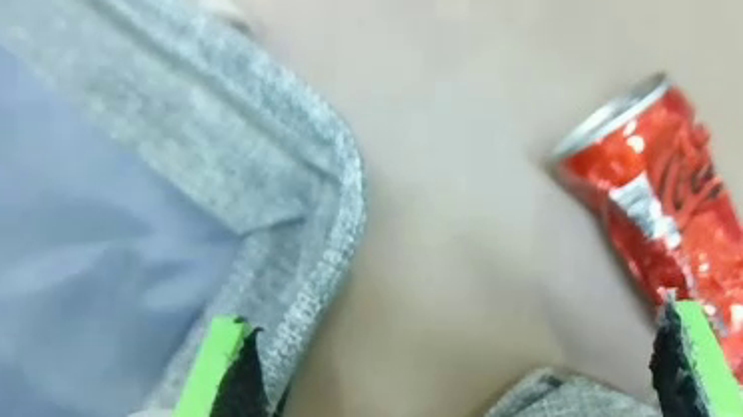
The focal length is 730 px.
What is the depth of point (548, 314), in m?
0.268
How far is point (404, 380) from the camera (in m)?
0.258
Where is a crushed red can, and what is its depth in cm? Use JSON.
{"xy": [638, 164], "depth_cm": 22.8}
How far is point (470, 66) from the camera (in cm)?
27.4
